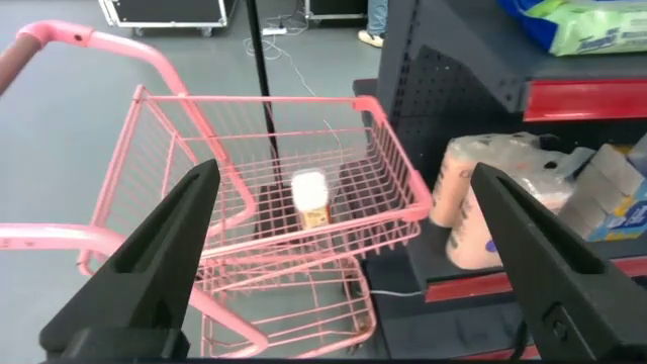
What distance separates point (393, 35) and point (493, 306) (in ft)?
2.70

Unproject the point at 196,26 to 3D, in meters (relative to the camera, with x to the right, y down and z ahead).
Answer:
(-0.857, -1.087, 2.265)

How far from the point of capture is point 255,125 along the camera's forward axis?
1.74m

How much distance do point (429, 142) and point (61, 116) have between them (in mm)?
1924

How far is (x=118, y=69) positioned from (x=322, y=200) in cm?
208.4

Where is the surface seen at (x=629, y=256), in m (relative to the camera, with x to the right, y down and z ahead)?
(0.621, 0.142, 0.671)

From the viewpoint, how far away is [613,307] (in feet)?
0.22

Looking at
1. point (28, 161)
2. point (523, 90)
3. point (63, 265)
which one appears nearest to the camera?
point (523, 90)

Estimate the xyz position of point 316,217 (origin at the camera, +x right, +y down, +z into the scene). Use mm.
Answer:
(-9, 54, 573)

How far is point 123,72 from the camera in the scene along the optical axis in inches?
79.93

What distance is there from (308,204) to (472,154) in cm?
30.3

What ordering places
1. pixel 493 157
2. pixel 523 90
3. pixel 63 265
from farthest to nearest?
pixel 63 265, pixel 493 157, pixel 523 90

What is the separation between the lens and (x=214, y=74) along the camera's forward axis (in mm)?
2071

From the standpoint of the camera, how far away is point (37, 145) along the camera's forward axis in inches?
63.40

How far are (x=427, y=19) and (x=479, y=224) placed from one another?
0.34 meters

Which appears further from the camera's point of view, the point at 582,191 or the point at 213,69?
the point at 213,69

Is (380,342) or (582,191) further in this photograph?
(380,342)

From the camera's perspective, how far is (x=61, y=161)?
61.20 inches

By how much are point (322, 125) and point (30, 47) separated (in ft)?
4.39

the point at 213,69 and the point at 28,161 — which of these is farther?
the point at 213,69

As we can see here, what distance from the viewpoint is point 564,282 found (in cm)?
7.6

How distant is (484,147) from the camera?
1.938 ft

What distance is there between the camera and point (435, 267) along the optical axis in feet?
2.09
